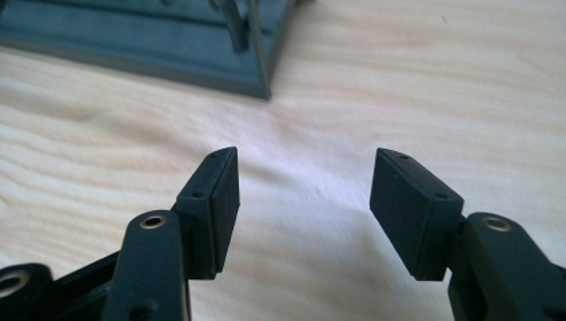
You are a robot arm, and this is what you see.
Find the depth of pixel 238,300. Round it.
About 11 centimetres
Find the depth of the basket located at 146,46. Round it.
About 17 centimetres
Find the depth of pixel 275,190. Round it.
About 13 centimetres
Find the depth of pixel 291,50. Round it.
About 17 centimetres
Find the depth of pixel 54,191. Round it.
About 14 centimetres
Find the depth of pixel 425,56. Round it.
About 16 centimetres
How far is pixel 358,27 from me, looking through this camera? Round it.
About 18 centimetres
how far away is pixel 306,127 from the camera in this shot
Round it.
About 15 centimetres
